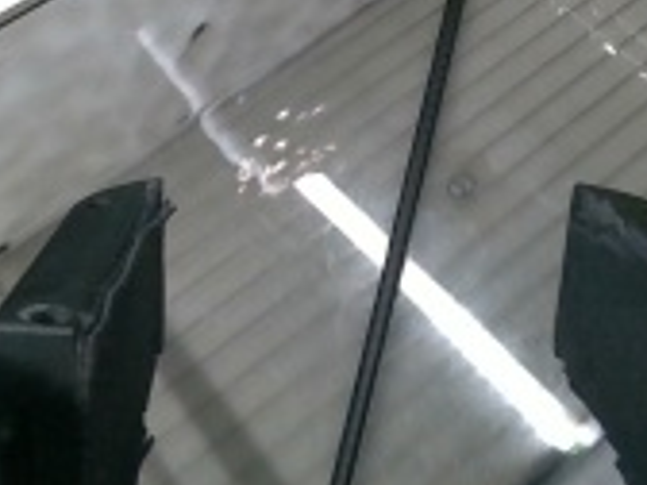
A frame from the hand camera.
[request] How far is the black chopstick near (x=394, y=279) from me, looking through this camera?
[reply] 23.6 centimetres
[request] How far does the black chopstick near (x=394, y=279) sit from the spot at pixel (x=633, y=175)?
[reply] 7.7 centimetres
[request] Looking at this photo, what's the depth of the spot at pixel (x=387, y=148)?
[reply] 25.7 centimetres
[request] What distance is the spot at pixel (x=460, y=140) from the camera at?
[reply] 25.6 centimetres
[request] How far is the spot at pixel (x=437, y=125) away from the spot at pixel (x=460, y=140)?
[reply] 0.9 centimetres
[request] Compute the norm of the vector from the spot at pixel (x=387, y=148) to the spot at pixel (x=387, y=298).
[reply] 5.0 centimetres
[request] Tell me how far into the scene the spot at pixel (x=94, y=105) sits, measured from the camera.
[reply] 23.6 centimetres
